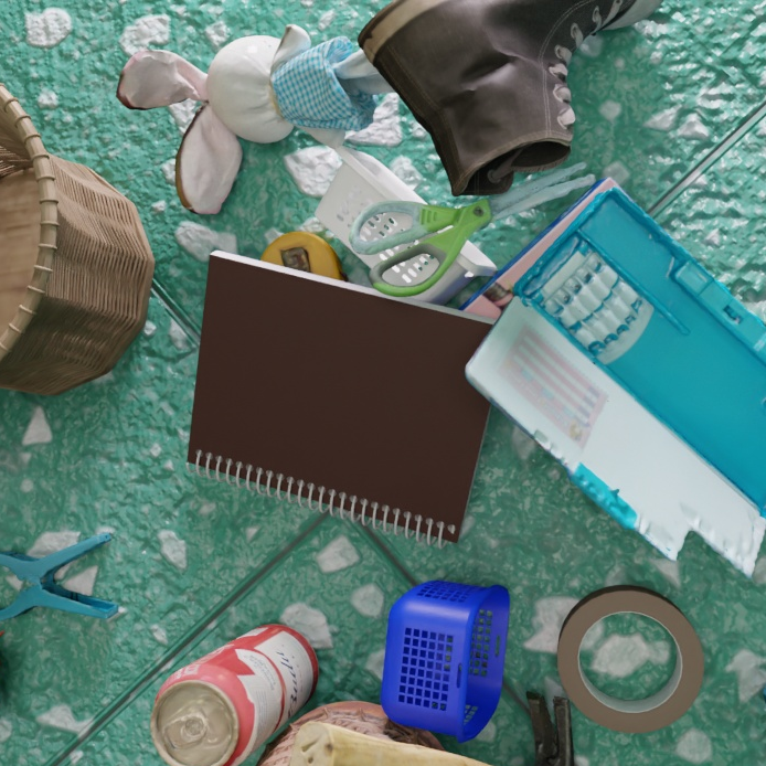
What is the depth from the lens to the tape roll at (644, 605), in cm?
68.2
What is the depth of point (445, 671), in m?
0.641
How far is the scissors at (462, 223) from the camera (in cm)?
65.5
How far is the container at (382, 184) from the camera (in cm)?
70.7
